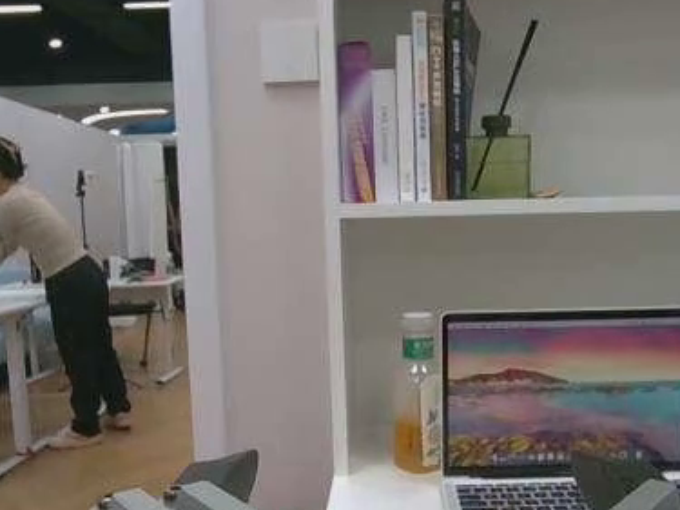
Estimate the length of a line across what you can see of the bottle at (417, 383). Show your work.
True size ≈ 20.3 cm
Edge pixels: (417, 313), (417, 472)
Size in the image = 472 - 313 = 159 px
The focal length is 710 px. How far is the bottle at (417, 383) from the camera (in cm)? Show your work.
Depth = focal length * true size / size in the image = 710 * 20.3 / 159 = 90.6 cm
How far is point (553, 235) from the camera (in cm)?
110.8
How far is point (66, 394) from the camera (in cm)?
429.2
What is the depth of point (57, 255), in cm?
320.8
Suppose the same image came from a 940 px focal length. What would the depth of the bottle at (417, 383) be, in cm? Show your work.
Depth = focal length * true size / size in the image = 940 * 20.3 / 159 = 120.0 cm
